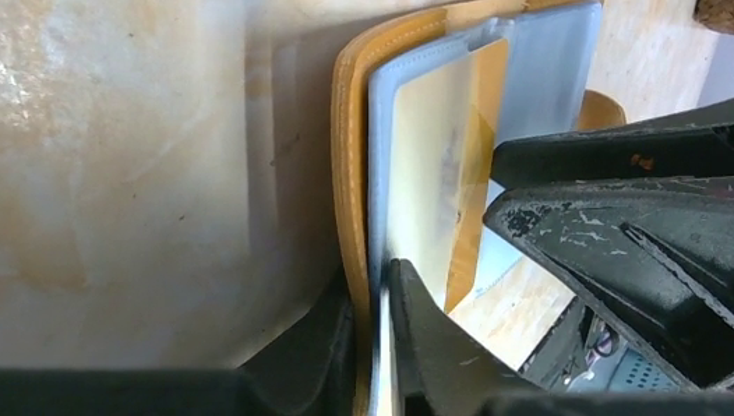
### how far away is the spot at x=253, y=123 from the camera in this shot
about 10.7 cm

### how far away is the spot at x=158, y=292 from the camera in this shot
about 10.2 cm

### How far back from the lens is the spot at x=532, y=279?
about 31.8 cm

